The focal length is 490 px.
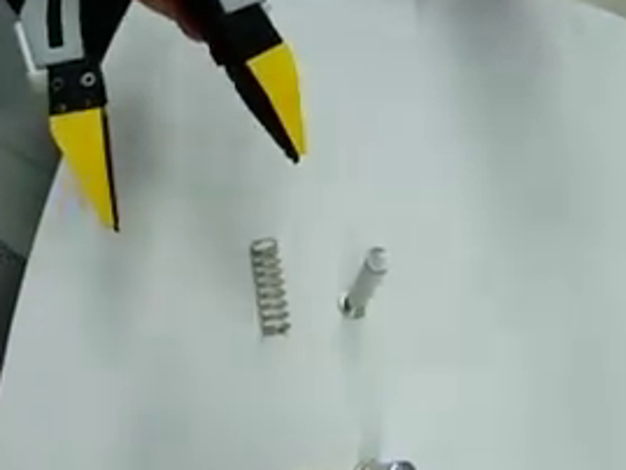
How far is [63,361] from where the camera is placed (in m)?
0.232

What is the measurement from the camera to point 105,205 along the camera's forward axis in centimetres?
17.2

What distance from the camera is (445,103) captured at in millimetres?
361

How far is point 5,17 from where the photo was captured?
0.254 metres

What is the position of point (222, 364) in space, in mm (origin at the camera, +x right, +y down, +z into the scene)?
(-46, 66, 244)

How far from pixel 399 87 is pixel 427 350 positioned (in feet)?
0.665

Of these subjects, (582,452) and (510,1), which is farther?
(510,1)

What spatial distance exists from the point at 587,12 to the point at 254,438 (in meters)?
0.585

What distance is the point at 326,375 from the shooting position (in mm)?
247

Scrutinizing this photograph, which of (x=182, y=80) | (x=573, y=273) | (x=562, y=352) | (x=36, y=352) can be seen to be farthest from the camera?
(x=182, y=80)

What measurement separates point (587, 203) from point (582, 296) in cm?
8.2

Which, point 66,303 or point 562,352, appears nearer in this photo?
point 66,303

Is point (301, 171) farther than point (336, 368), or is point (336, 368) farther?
point (301, 171)

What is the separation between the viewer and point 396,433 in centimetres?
23.6

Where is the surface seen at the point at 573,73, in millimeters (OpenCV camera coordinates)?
(253, -163, 417)

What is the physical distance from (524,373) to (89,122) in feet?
0.845

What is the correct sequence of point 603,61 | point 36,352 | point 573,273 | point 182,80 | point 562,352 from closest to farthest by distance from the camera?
1. point 36,352
2. point 562,352
3. point 573,273
4. point 182,80
5. point 603,61

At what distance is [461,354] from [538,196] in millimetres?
140

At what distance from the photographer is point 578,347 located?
275 millimetres

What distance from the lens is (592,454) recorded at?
241 mm

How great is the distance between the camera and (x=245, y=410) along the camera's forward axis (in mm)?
233

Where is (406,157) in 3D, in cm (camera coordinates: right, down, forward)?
(6.3, -5.3, 32.7)

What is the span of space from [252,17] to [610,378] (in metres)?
0.291
